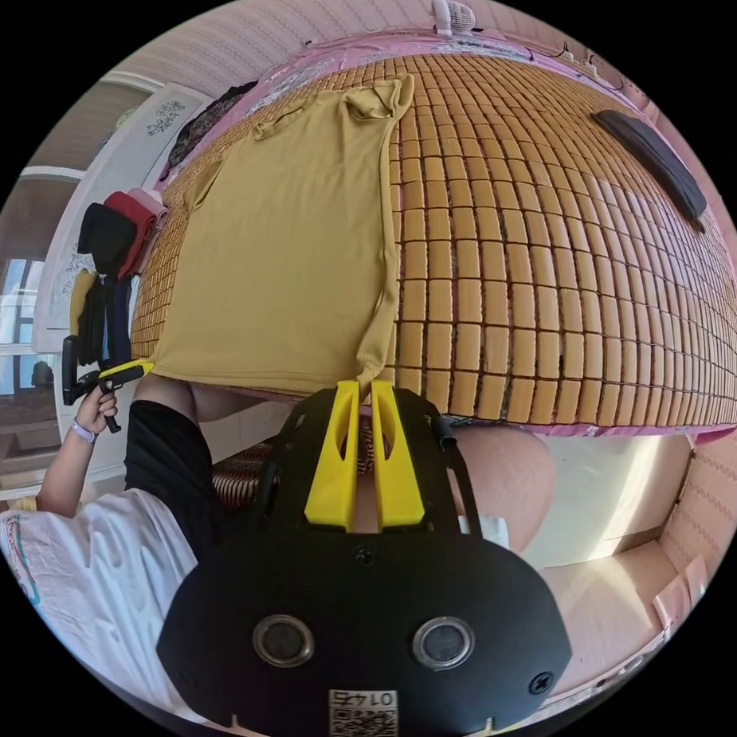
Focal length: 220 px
distance camera the spot at <546, 414>
Options: 55.4in | 6.4in | 13.2in | 27.0in
6.4in
how far is it the spot at <546, 414> to the spot at <225, 367>
Options: 21.9in | 15.5in
15.5in
camera to the spot at <401, 577> distance pls
Options: 0.9in | 1.4in | 0.5in
1.4in
How long would a straight line from the spot at <467, 350> to the spot at <224, 507> be?
Options: 79.2in | 16.9in | 171.5in | 36.5in
16.9in
Please compute the straight-line distance between the spot at <326, 482> and the spot at <535, 338>.
Options: 13.1in | 8.0in | 21.5in
8.0in
If I'm looking through this camera, how far away is the spot at <535, 338>?
Options: 3.3in | 6.6in | 13.1in
6.6in
Let me know the depth of the spot at <224, 507>.
Options: 11.3in | 6.2in | 20.4in
11.3in
